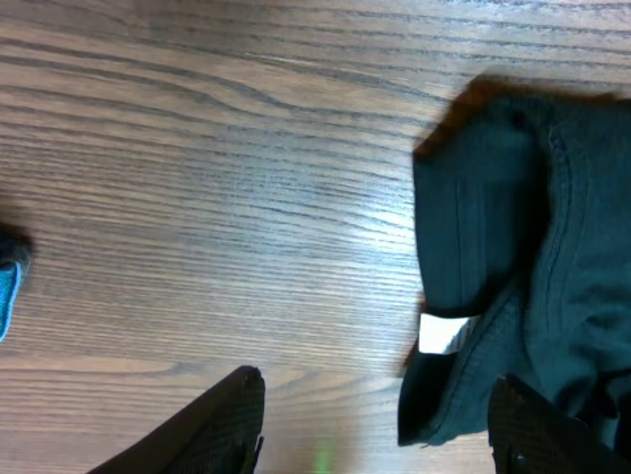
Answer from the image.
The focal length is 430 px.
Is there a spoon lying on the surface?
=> No, there is no spoon in view.
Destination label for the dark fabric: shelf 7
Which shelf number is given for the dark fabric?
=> Shelf 7
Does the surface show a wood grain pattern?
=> Yes, wavy wood grain lines run across the surface.
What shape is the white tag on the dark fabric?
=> The white tag is roughly rectangular.
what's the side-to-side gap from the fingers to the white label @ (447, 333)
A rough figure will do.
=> 33 millimeters to the right
